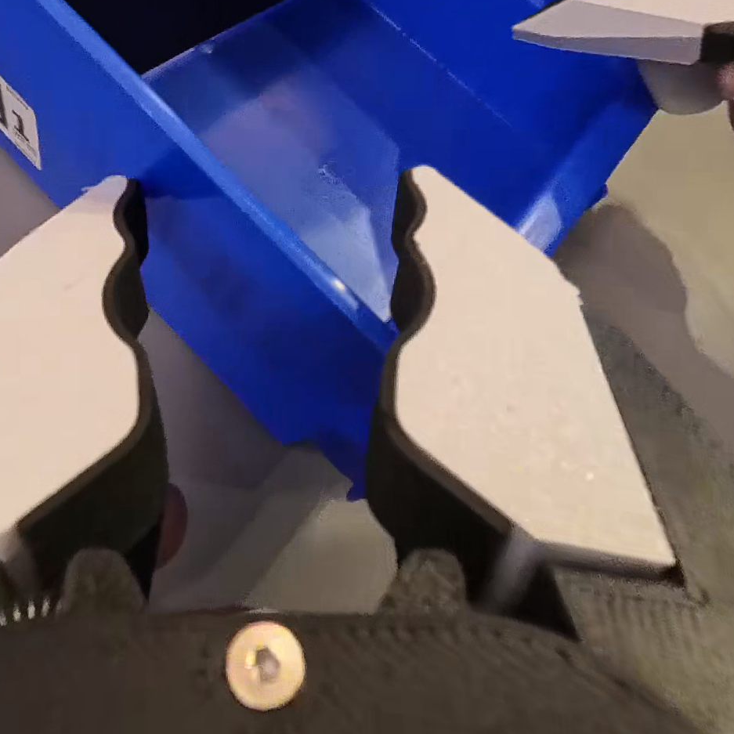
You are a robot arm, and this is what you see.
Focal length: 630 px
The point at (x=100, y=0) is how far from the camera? About 15.9 centimeters.
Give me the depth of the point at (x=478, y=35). About 26.4 centimeters.
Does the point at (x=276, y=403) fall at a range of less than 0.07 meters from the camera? No.
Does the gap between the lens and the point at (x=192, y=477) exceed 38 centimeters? No.
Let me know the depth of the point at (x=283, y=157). About 22.9 centimeters.
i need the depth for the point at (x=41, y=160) About 15.8 centimeters.
